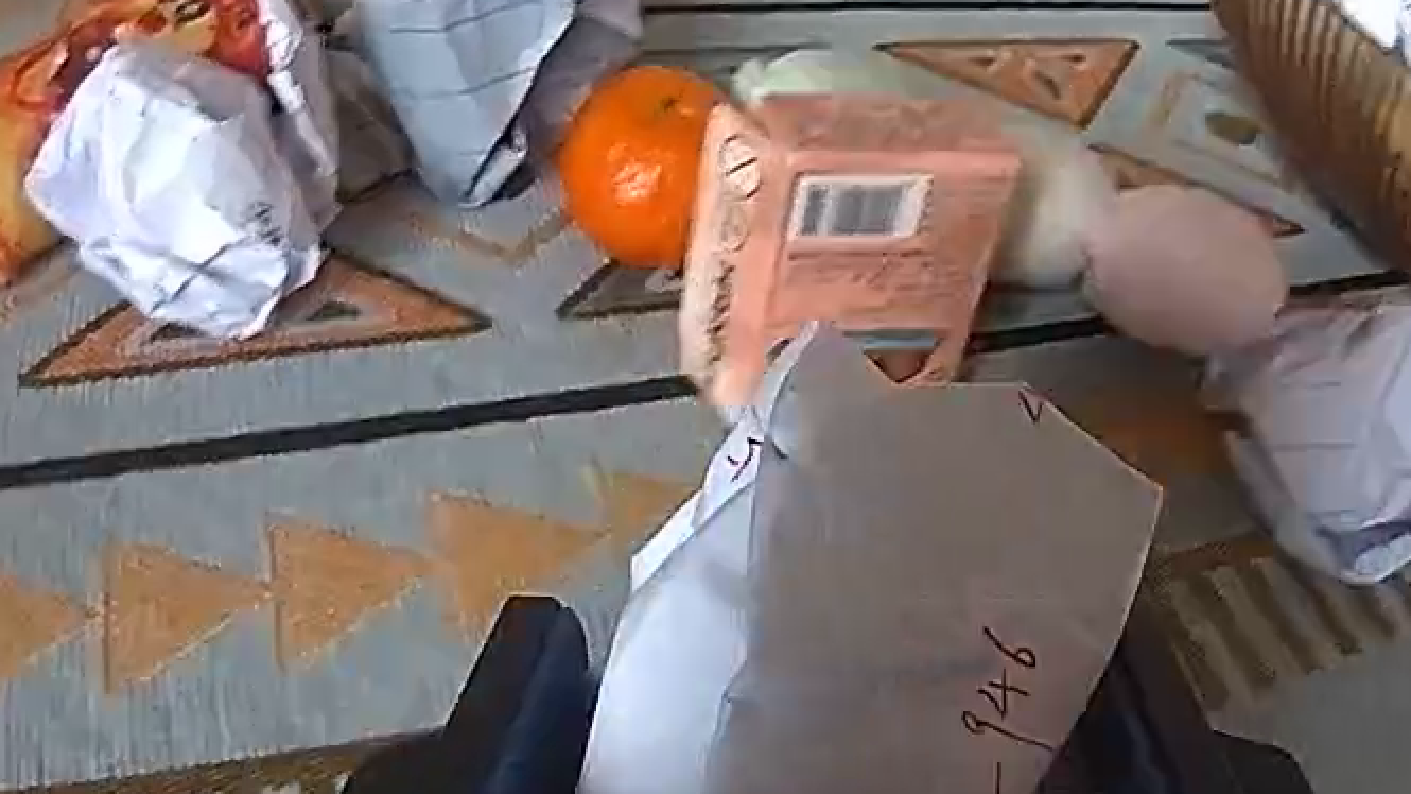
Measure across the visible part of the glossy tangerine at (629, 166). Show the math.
Actual span ≈ 3.7 cm
Edges: (607, 257), (655, 63)
Span in the image = sqrt((655 - 607)^2 + (257 - 63)^2) = 200 px
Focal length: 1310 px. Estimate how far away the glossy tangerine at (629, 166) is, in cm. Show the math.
Depth = focal length * actual span / span in the image = 1310 * 3.7 / 200 = 24.2 cm
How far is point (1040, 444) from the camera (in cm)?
10.4
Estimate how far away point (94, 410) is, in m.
0.193
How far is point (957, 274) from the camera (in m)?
0.212
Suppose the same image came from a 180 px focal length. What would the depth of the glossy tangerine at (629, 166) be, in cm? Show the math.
Depth = focal length * actual span / span in the image = 180 * 3.7 / 200 = 3.3 cm
